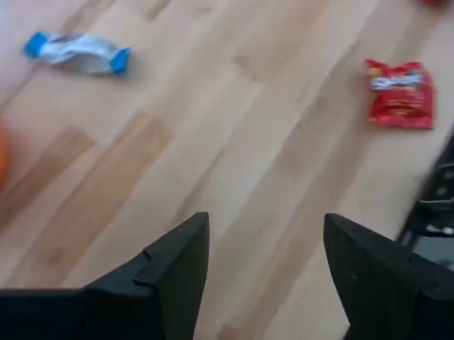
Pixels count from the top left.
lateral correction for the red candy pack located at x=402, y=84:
Right.
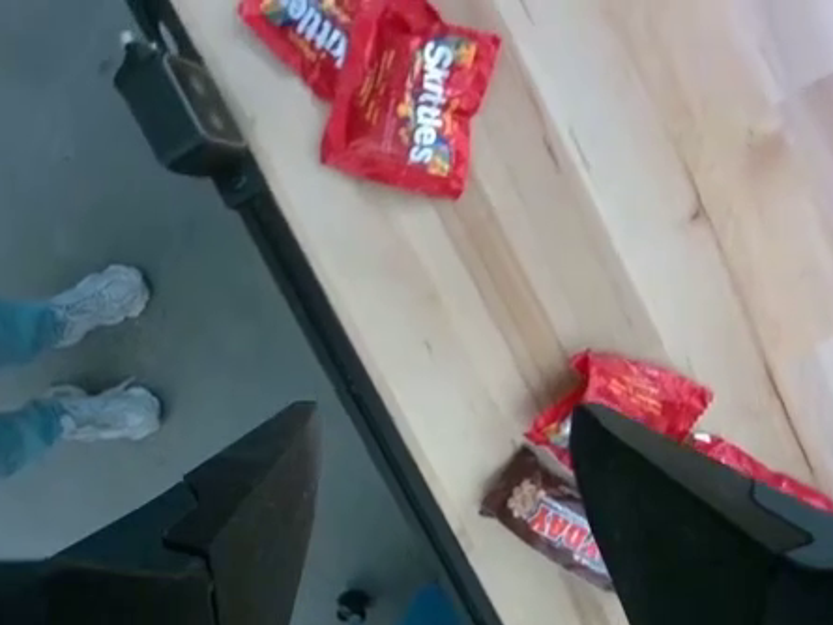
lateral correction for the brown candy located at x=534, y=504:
Right.
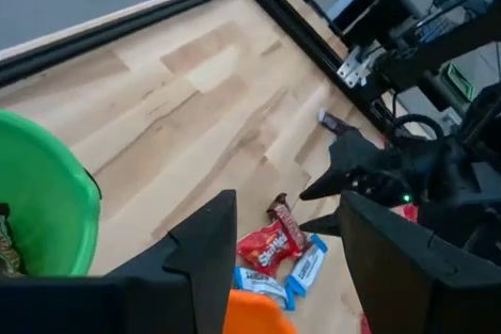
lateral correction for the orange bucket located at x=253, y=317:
Left.
